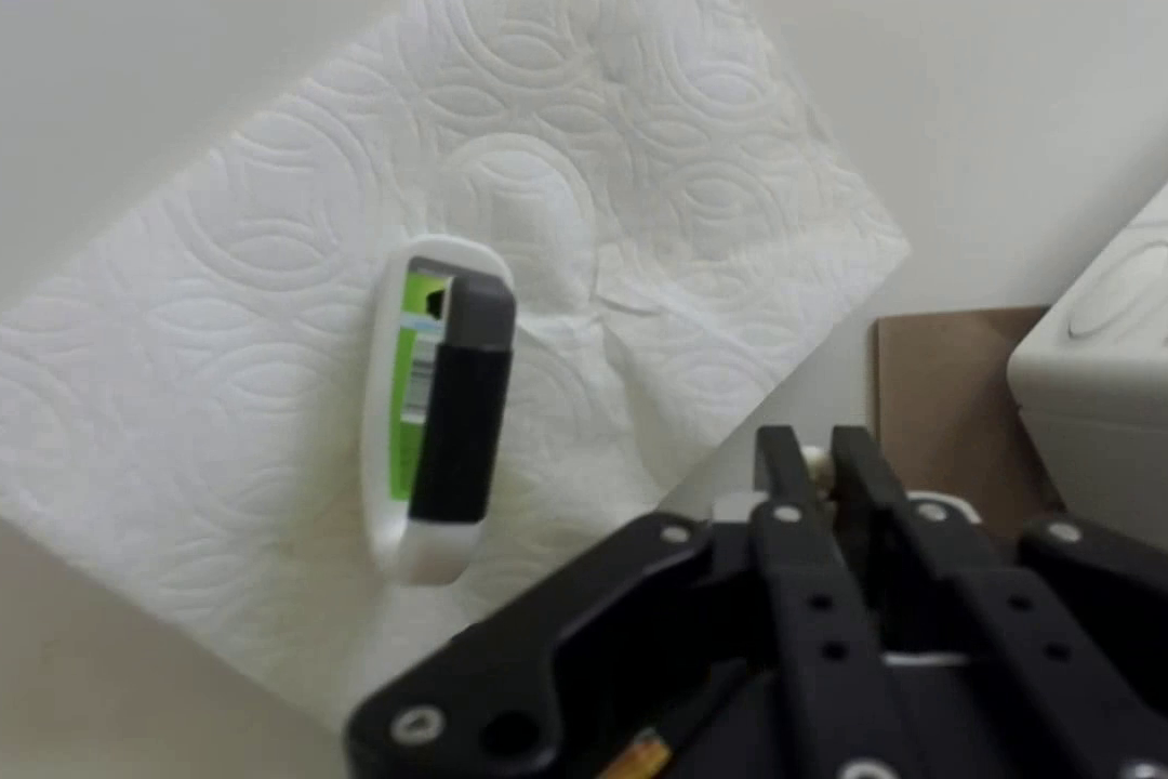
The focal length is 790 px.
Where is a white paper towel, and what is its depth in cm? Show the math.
Location: (585, 133)
Edge pixels: (98, 577), (782, 64)
Apparent span = √((782 - 98)² + (577 - 64)²) = 855 px
Actual span ≈ 27.4 cm
Depth = focal length × actual span / apparent span = 790 × 27.4 / 855 = 25.3 cm
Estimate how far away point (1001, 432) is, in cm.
37.9
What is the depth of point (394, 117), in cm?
25.1
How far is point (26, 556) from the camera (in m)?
0.226
